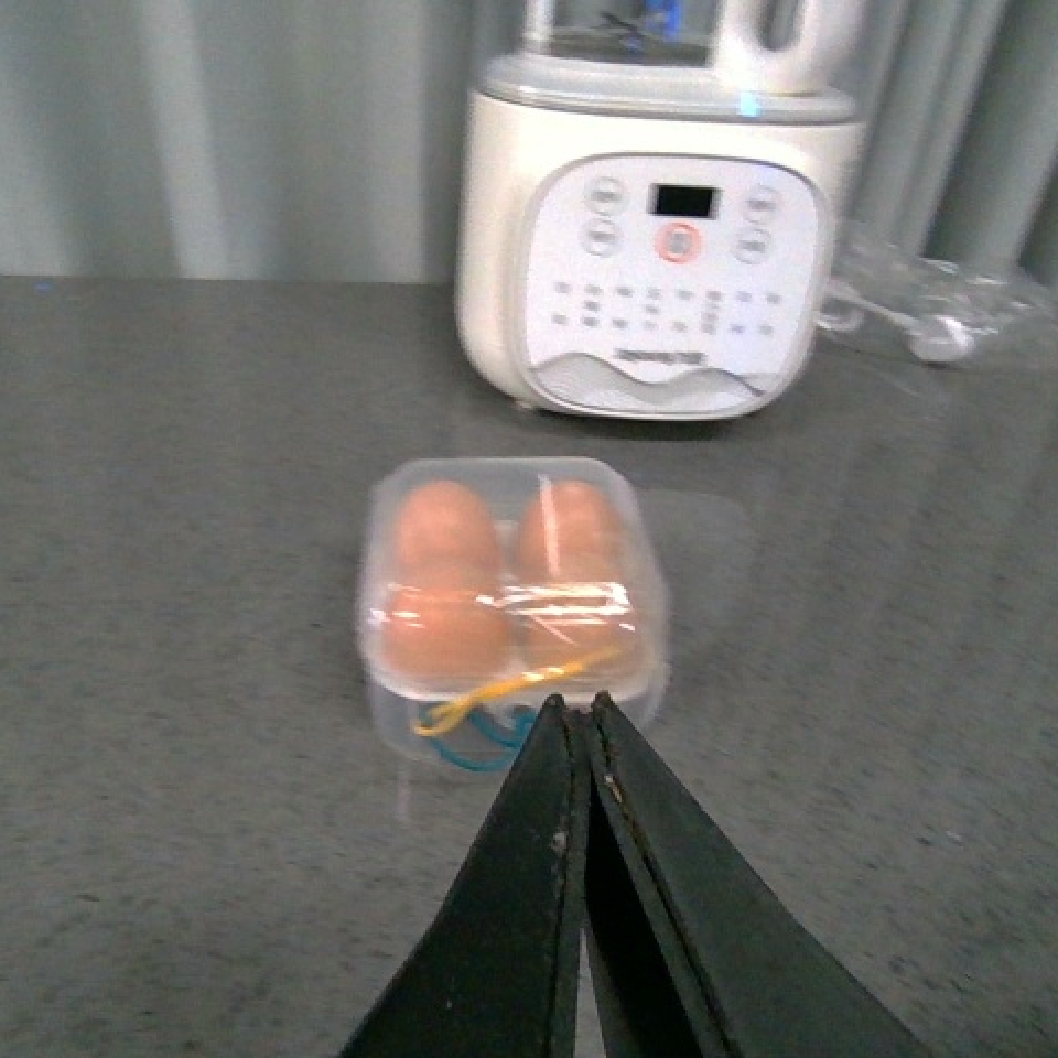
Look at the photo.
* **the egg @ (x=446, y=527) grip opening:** 36 mm.
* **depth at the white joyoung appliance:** 403 mm.
